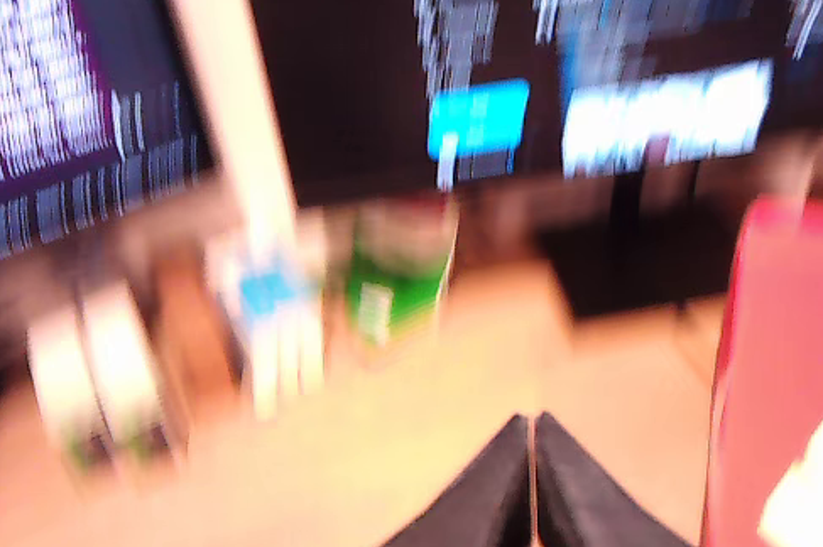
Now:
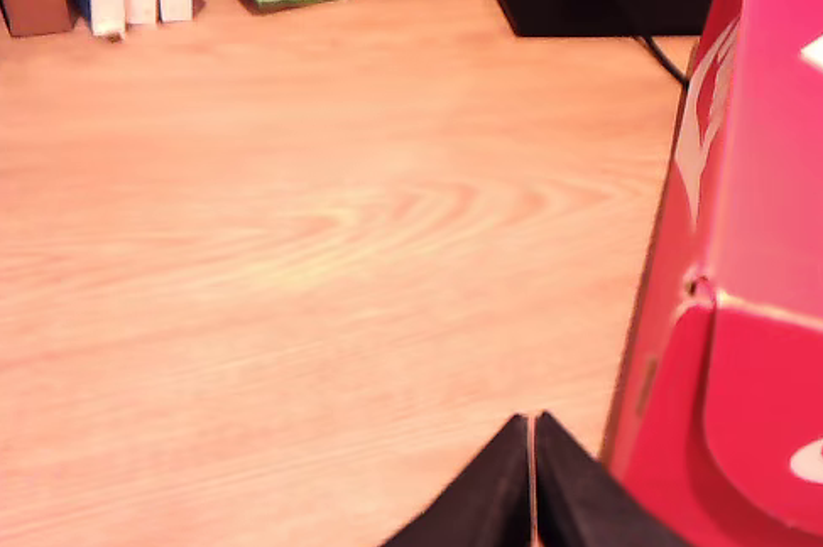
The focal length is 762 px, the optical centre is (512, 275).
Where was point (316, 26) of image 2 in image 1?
[415, 362]
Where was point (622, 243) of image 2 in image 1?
out of view
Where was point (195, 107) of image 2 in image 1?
[335, 469]
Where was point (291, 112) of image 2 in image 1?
[406, 463]
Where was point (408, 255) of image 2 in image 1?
out of view
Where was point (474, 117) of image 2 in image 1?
hidden
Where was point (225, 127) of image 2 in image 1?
[359, 488]
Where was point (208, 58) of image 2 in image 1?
[339, 413]
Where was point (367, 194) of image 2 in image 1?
hidden
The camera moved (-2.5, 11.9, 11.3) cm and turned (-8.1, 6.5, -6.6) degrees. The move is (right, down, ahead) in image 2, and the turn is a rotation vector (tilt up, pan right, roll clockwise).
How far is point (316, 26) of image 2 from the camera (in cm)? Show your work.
Match in image 1: (415, 362)
Lens distortion: small
With the camera's turn undone = (415, 362) rotated by (8.1, -6.5, 6.6) degrees = (323, 238)
Shift in y = 238 - 26 = 212 px
Pixels from centre = 238 - 275 = -37 px
Depth = (focal length * move down - pixels from centre * move ahead) / shift = (762 * 11.9 - (-37) * 11.3) / 212 = (9067.8 - (-418.1)) / 212 = 9485.9 / 212 = 44.7 cm
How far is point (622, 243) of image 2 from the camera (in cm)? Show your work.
Match in image 1: out of view, so can't triangulate
Estimated depth: about 32.3 cm
